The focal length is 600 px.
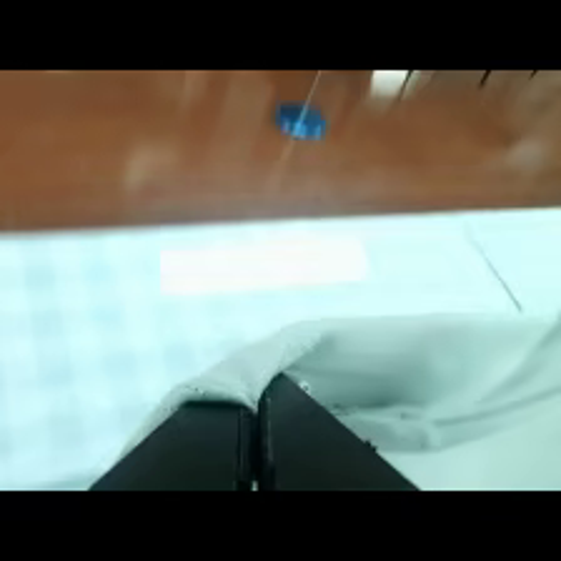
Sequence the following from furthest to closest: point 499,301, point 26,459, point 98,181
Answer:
1. point 98,181
2. point 499,301
3. point 26,459

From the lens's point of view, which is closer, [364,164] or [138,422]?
[138,422]

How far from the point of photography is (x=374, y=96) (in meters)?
2.434

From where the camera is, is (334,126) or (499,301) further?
(334,126)

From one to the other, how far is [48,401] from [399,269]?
59.5cm

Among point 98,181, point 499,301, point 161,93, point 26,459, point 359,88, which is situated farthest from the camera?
point 359,88

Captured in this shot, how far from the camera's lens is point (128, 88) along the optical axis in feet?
6.445

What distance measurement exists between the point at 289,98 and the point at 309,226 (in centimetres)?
135.6

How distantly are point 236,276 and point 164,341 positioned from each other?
0.166 metres

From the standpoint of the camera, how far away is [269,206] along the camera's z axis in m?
1.810

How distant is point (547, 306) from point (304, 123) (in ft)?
4.228

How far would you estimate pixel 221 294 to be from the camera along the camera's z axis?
860mm

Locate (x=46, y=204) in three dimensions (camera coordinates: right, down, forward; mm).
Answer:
(-549, -221, 1538)

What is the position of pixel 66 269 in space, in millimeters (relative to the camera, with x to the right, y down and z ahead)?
(-261, -28, 806)

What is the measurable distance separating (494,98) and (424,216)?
1.955 metres

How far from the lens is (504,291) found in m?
1.058

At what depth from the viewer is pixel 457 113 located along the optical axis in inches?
100.26

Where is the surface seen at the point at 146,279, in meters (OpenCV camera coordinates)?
(-0.159, -0.015, 0.836)

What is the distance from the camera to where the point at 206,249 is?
90.5 centimetres

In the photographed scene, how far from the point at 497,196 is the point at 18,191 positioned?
1.666 meters

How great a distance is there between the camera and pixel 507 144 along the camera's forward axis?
251.5 centimetres

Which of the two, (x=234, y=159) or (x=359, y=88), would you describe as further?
(x=359, y=88)

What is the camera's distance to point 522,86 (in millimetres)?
2923
